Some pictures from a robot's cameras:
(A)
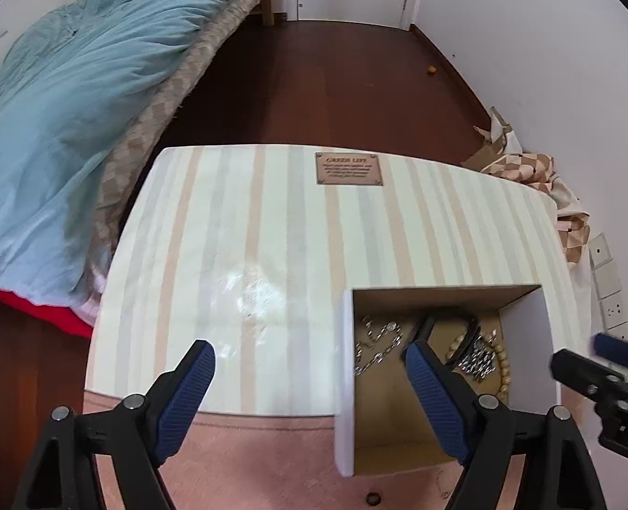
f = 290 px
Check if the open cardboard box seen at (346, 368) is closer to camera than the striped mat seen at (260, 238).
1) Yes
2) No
1
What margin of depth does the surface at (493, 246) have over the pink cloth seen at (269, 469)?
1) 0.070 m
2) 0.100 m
2
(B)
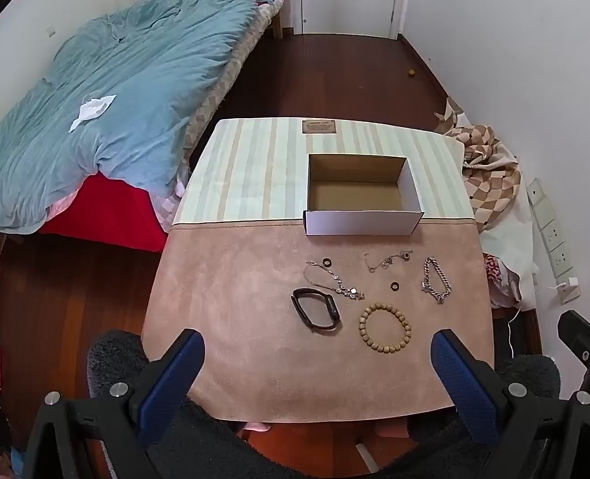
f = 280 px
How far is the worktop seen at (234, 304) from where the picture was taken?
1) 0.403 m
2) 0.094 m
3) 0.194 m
1
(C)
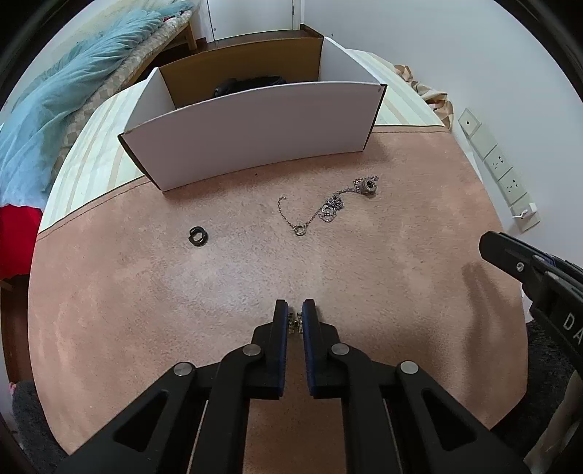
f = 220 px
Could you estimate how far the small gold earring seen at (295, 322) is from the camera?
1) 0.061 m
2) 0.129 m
2
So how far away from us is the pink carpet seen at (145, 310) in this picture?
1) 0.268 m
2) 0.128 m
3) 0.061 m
2
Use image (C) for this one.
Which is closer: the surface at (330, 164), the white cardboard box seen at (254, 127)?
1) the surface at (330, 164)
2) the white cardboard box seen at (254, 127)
2
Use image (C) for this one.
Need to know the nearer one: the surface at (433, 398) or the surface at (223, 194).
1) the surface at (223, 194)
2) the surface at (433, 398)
2
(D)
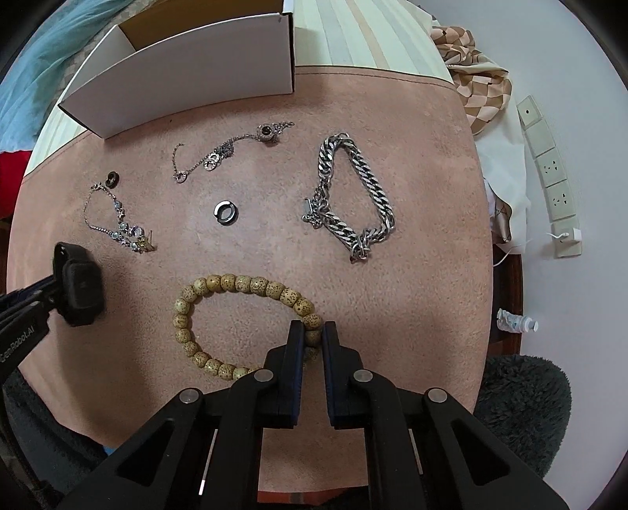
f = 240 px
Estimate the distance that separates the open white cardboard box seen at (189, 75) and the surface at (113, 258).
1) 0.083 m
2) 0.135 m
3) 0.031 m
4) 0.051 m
2
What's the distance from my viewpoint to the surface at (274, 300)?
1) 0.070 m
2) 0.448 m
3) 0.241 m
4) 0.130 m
4
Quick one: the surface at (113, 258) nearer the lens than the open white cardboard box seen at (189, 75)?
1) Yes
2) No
2
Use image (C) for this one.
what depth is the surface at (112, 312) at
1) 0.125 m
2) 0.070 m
1
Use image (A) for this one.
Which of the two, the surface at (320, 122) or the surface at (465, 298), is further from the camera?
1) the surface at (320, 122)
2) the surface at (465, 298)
1
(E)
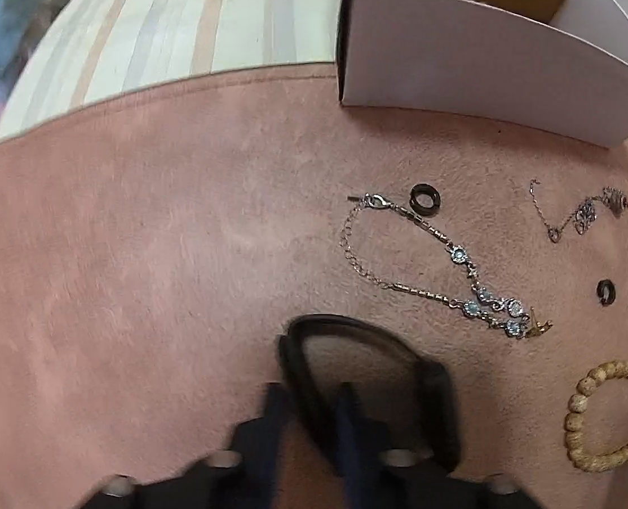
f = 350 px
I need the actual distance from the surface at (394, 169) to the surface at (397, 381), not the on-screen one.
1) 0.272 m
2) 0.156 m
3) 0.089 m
3
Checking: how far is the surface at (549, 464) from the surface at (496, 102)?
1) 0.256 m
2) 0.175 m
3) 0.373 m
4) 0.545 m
2
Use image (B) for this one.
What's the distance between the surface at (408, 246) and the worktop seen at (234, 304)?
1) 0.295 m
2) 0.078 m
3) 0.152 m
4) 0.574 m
1
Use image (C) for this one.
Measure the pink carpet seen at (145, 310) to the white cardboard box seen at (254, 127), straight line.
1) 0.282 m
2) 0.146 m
2
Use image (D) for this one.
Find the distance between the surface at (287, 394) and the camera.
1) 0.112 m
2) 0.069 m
2
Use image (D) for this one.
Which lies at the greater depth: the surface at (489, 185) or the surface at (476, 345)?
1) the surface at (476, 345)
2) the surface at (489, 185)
2
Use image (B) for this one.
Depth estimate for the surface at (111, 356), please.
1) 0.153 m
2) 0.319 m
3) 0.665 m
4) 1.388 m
2
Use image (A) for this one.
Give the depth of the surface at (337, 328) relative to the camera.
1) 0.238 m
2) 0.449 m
1
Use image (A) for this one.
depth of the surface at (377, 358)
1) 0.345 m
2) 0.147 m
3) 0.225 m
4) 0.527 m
3
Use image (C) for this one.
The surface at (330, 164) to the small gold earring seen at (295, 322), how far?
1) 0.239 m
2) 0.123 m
2
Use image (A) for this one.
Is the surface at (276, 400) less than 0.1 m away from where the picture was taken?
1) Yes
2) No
2
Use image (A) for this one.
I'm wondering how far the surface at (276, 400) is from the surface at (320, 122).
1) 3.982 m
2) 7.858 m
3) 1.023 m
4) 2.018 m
3
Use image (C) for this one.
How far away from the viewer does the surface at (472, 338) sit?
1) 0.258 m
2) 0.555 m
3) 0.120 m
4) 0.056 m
3
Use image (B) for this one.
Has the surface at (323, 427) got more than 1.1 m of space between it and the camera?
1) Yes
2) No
2
